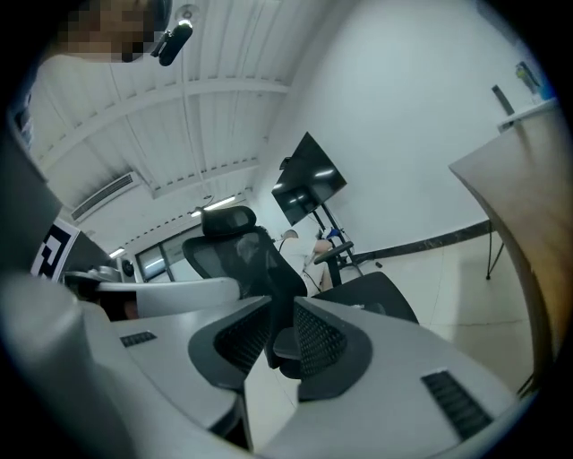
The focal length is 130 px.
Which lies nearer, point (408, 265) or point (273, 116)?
point (408, 265)

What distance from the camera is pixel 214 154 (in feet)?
7.003

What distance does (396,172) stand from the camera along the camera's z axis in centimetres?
99.6

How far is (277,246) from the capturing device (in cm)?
132.9

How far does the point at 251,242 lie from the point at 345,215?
4.727ft

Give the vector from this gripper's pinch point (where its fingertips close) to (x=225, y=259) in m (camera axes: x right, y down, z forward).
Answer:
(-0.234, 0.078, 0.392)

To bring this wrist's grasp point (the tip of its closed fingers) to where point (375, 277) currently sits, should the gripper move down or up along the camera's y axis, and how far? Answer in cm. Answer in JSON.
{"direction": "down", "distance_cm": 19.2}

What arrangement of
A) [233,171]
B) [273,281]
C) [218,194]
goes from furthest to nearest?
[218,194]
[233,171]
[273,281]

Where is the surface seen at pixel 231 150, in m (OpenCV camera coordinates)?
(-1.041, -1.458, 2.271)

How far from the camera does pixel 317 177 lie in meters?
1.357

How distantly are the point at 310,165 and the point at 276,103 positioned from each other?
57.33 inches

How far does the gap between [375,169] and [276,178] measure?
1.912m

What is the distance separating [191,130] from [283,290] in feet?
7.360

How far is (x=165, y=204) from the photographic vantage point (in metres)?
2.394

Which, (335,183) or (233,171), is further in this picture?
(233,171)

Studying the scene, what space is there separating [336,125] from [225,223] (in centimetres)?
154.5

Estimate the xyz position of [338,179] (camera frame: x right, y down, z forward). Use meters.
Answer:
(0.497, -0.439, 1.180)

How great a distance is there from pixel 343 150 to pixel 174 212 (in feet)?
12.565

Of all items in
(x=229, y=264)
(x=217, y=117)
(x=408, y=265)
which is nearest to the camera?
(x=229, y=264)

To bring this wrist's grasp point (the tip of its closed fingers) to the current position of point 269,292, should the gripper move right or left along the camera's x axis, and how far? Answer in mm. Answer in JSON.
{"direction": "left", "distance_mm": 66}

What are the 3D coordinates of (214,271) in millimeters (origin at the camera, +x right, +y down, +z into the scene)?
(-255, 160, 435)

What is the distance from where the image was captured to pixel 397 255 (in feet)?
4.108

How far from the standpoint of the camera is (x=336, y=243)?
1.841 meters

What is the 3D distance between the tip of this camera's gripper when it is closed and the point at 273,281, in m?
0.530

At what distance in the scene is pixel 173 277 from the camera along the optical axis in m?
2.875

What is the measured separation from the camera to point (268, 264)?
2.096 ft

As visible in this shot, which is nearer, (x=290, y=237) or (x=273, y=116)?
(x=290, y=237)
